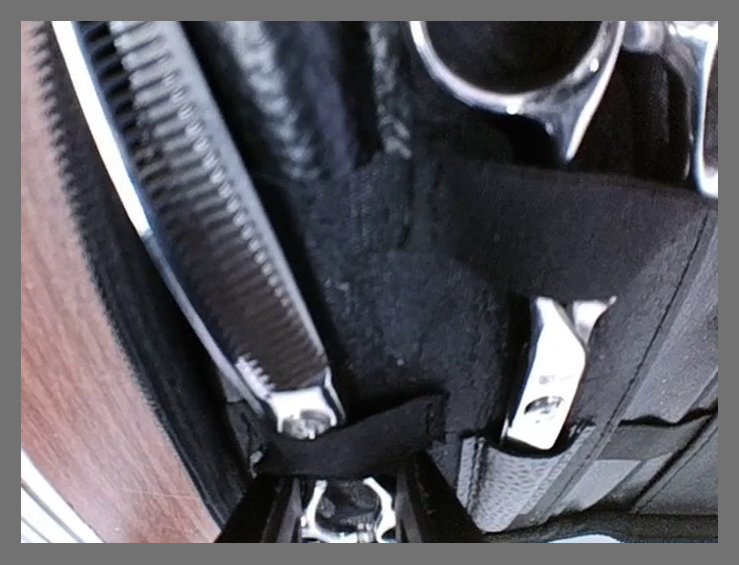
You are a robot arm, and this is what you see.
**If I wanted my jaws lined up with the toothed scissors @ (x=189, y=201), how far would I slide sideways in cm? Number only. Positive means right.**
-1.7

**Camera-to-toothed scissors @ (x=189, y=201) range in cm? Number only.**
4.7

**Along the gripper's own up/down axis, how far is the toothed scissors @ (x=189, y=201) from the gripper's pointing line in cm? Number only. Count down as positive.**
-7.0

